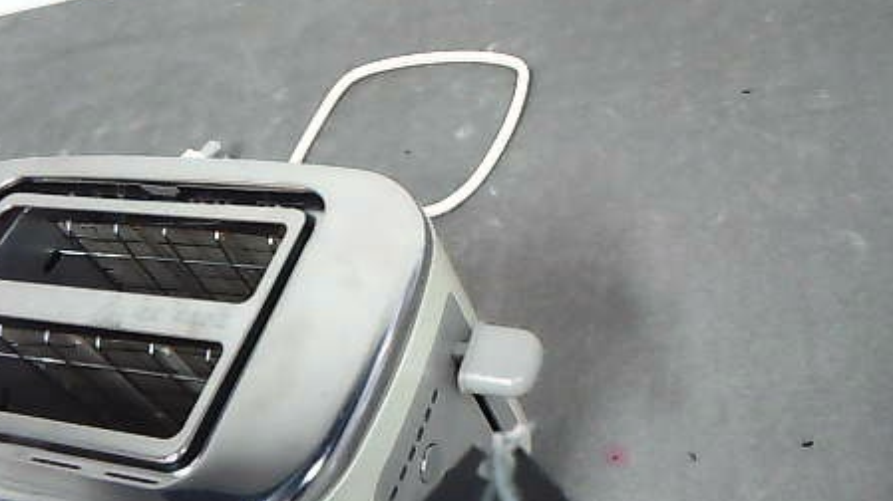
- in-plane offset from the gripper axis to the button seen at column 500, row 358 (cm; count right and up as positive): -0.3, -6.8
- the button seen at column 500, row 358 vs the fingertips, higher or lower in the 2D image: higher
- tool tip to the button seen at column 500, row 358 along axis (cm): 17.8
